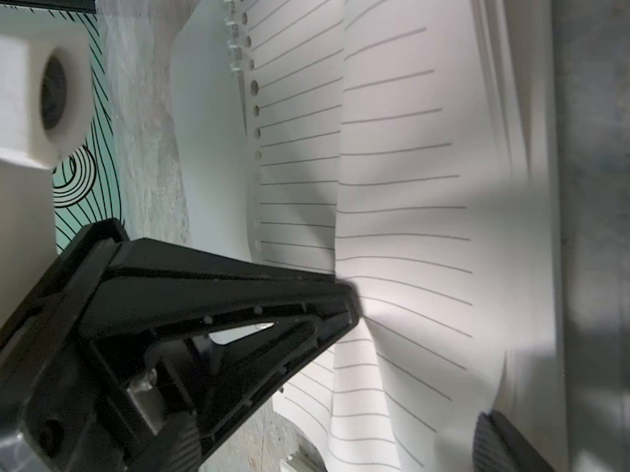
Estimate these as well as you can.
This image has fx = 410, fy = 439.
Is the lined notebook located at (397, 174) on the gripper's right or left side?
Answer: Looks like right.
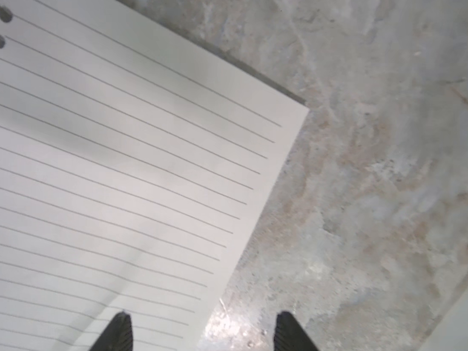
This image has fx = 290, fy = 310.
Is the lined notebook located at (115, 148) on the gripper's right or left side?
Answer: Looks like left.
